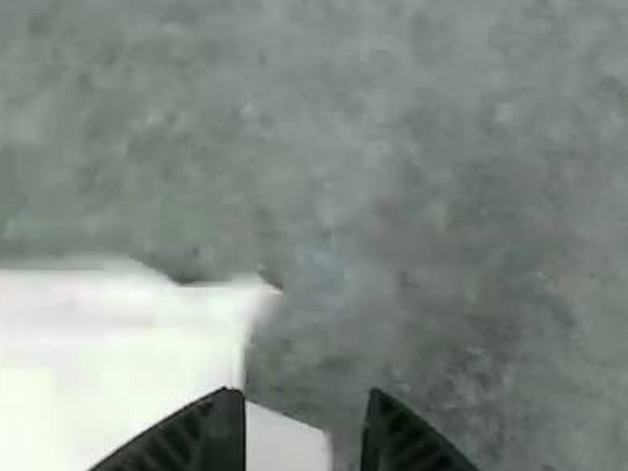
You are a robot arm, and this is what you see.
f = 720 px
**The surface at 304,197 vs the surface at 45,468, which is nearer the lens?**
the surface at 45,468

**Give me the direct distance from the surface at 304,197 to the surface at 302,71.**
2.9 cm

**Tell me the distance from the camera to the surface at 298,272.**
16.3 cm

**depth from camera for the surface at 302,71**
16.9 cm

**Quick one: the surface at 85,284 or the surface at 326,35, which is farther out from the camera?**
the surface at 326,35

**I'd like the distance from the camera to the surface at 95,80.**
15.1 cm

**Based on this photo, what's the distance between the surface at 298,272 and the surface at 95,80?**
5.9 cm

